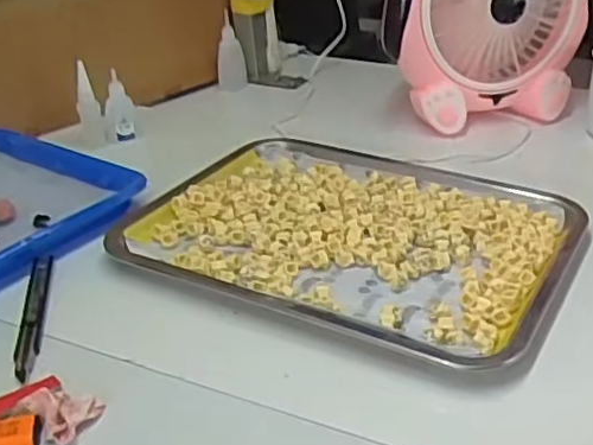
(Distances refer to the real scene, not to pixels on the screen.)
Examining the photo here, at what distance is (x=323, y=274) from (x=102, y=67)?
1.613 feet

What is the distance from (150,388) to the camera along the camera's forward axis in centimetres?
47.6

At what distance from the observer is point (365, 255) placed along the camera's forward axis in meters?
0.579

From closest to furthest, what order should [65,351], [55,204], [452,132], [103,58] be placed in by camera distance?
[65,351]
[55,204]
[452,132]
[103,58]

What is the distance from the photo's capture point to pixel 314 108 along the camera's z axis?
93.4 cm

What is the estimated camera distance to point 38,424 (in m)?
0.439

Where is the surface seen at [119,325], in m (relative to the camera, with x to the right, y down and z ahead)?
(-0.127, 0.075, 0.529)

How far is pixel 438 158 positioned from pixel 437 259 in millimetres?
221

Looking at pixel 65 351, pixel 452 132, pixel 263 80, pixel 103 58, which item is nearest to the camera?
pixel 65 351

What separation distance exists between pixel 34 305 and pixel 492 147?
528 millimetres

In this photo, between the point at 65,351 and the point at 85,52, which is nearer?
the point at 65,351

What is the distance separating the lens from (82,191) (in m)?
0.704

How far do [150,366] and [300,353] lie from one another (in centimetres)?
10.2

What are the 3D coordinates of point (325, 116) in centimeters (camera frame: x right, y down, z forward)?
(3.7, -13.2, 90.5)

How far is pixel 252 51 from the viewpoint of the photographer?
3.342 ft

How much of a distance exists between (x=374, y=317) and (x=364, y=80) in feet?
1.992

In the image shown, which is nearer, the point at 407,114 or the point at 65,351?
the point at 65,351

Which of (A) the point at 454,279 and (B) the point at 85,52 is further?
(B) the point at 85,52

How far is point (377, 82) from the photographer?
1.048 meters

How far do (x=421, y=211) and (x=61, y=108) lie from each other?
484 mm

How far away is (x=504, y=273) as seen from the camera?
1.778 ft

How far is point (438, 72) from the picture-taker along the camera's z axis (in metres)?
0.810

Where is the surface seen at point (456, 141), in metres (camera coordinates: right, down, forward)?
(0.183, -0.093, 0.814)
